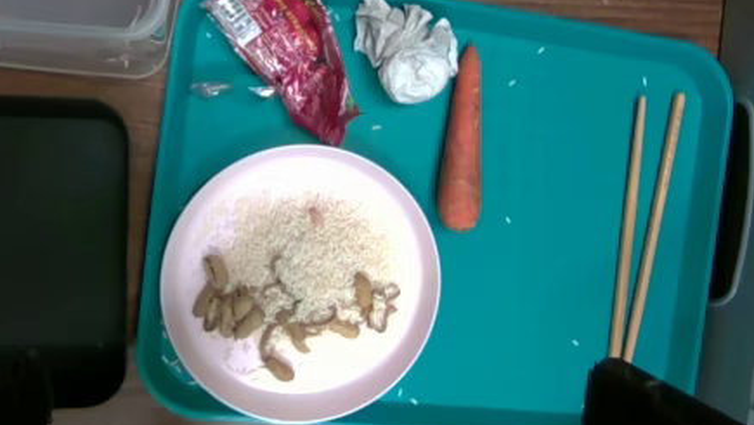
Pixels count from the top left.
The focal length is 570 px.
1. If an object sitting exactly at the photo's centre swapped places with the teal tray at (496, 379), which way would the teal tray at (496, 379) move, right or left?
left
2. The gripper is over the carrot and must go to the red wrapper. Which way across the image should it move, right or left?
left
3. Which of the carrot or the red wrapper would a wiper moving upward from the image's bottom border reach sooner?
the carrot
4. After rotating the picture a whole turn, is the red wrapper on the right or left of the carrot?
left
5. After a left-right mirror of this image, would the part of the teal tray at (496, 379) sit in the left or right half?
left
